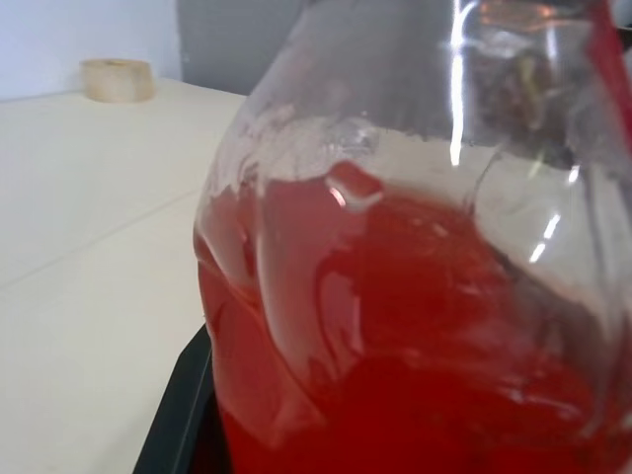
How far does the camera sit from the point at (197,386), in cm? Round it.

Its depth is about 7 centimeters.

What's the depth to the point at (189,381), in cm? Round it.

The depth is 7 centimeters.

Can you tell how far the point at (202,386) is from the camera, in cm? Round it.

Around 7 centimeters.

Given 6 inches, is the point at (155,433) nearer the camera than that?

yes

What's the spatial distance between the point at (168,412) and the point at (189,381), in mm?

Around 6 millimeters.

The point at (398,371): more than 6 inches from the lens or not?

no

